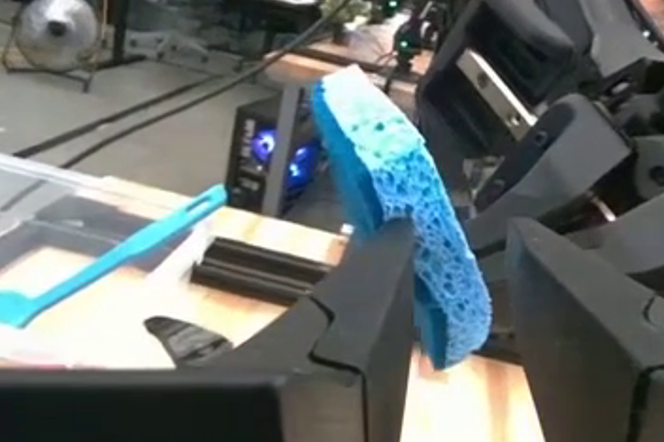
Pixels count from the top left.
Locate the bright-blue sponge at (389, 182) first; is the blue brush at (12, 308) on its left or right side in the image?
left
Tell me if the bright-blue sponge at (389, 182) is up or down from the blue brush at (12, 308) in this photo.
up
quick depth q: does the blue brush at (12, 308) need to go farther from the cam or closer to the cam to get to the bright-blue sponge at (389, 182)?
closer
